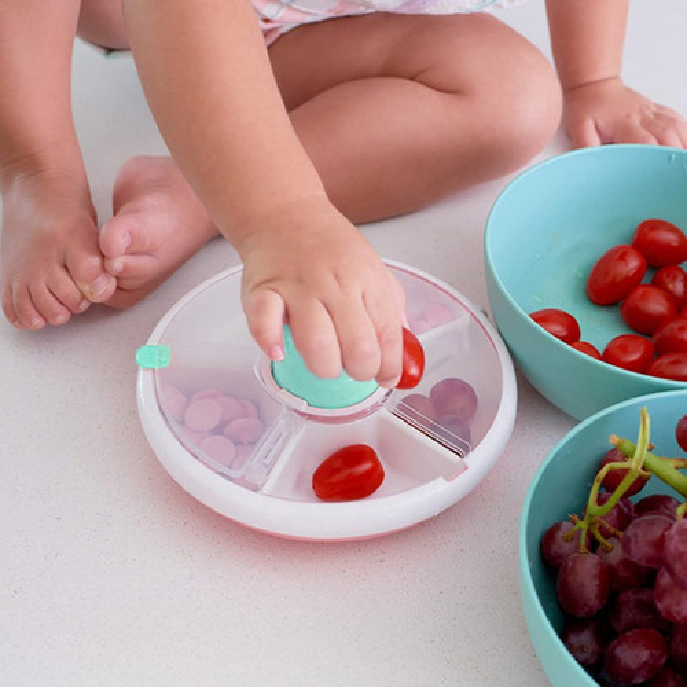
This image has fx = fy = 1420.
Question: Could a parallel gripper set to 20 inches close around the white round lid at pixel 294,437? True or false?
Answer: true

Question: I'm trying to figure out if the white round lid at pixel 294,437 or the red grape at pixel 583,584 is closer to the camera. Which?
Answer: I'd say the red grape.

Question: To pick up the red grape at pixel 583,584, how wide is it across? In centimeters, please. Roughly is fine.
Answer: 2 centimeters

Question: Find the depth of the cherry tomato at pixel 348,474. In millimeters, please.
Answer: Roughly 668 millimeters.

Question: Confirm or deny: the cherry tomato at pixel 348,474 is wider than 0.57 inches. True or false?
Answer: true

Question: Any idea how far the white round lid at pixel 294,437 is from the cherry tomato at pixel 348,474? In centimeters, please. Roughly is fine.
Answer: That's roughly 4 centimeters.

